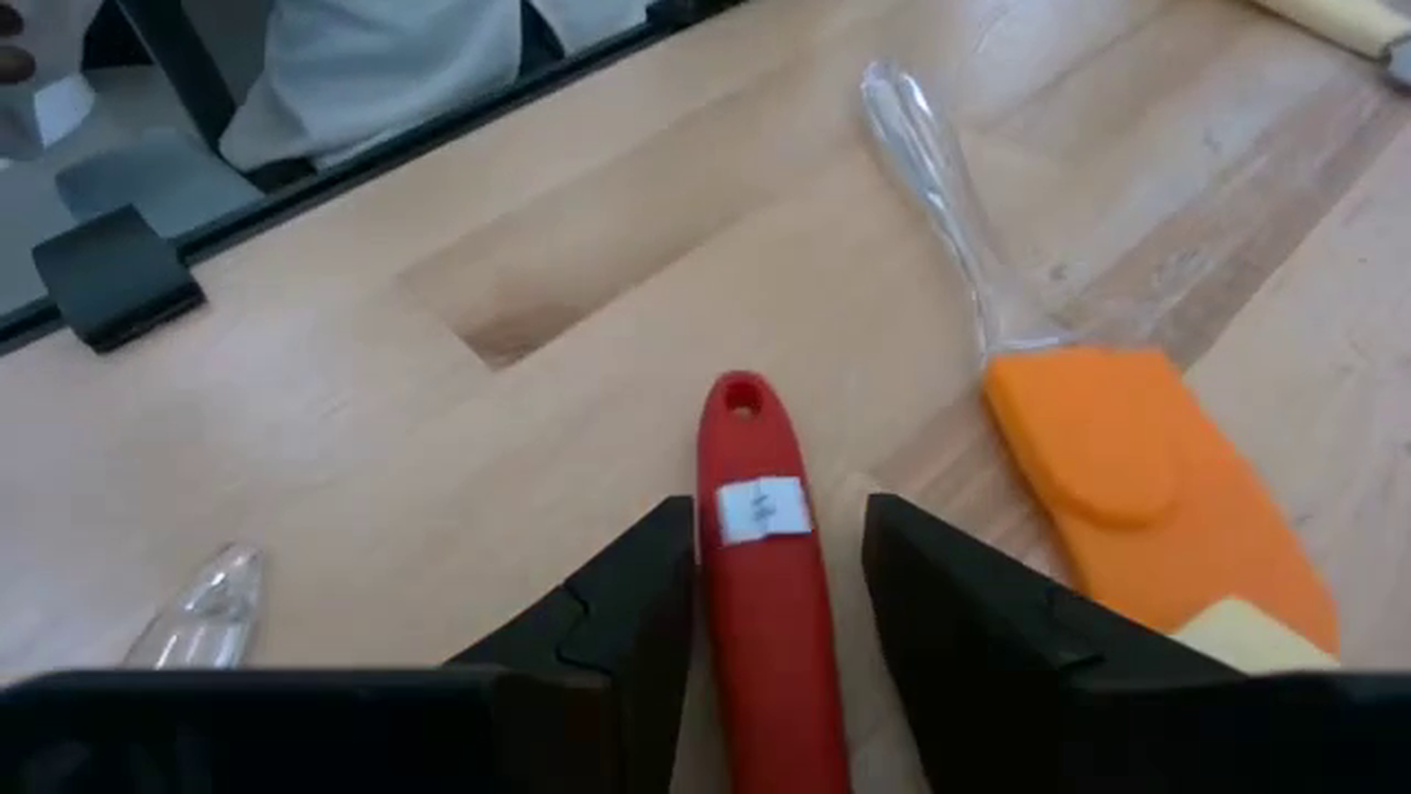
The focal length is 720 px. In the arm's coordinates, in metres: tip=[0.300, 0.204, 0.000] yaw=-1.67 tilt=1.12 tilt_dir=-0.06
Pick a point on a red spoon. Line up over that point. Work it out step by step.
Red spoon: at (768, 578)
Going straight down, the gripper lands at: (777, 523)
Offset right in the picture ≈ -0.002 m
Offset up in the picture ≈ -0.013 m
Picture right, in the arm's axes = (cos(yaw), sin(yaw)) = (cos(-1.67), sin(-1.67)) = (-0.099, -0.995)
Picture up, in the arm's axes = (-sin(yaw), cos(yaw)) = (0.995, -0.099)
Move = offset right · picture right + offset up · picture up = -0.002 · (-0.099, -0.995) + (-0.013) · (0.995, -0.099) = (-0.013, 0.003) m
Goal = tip + move = (0.300, 0.204) + (-0.013, 0.003) = (0.287, 0.207) m
Length of the move = √((-0.013)² + 0.003²) = 0.013 m
Lined up already (within 0.02 m)? 0.013 < 0.02, so yes
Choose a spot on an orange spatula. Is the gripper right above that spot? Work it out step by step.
Orange spatula: at (1147, 477)
Going straight down, the gripper lands at: (777, 523)
Offset right in the picture ≈ 0.058 m
Offset up in the picture ≈ 0.006 m
Picture right, in the arm's axes = (cos(yaw), sin(yaw)) = (cos(-1.67), sin(-1.67)) = (-0.099, -0.995)
Picture up, in the arm's axes = (-sin(yaw), cos(yaw)) = (0.995, -0.099)
Move = offset right · picture right + offset up · picture up = 0.058 · (-0.099, -0.995) + 0.006 · (0.995, -0.099) = (0.000, -0.058) m
Goal = tip + move = (0.300, 0.204) + (0.000, -0.058) = (0.300, 0.146) m
Length of the move = √(0.000² + (-0.058)²) = 0.058 m
Lined up (within 0.02 m)? 0.058 ≥ 0.02, so no
